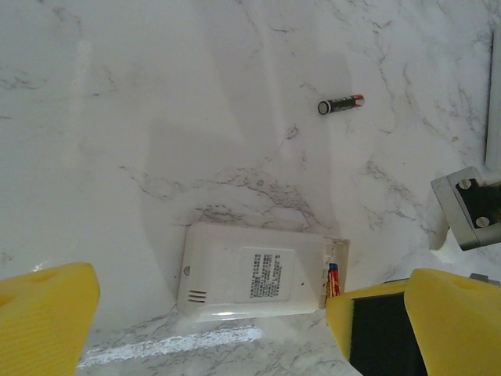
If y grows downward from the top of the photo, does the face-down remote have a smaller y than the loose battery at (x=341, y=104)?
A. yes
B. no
B.
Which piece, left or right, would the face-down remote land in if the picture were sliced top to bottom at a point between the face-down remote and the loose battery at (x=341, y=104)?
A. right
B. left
B.
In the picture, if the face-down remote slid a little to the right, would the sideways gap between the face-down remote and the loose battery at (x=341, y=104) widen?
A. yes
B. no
B.
